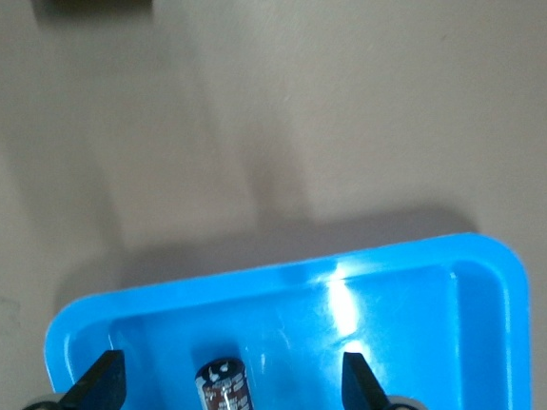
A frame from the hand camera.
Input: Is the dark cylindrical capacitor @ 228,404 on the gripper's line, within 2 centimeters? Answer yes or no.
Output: No
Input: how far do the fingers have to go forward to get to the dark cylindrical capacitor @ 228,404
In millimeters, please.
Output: ~39 millimeters
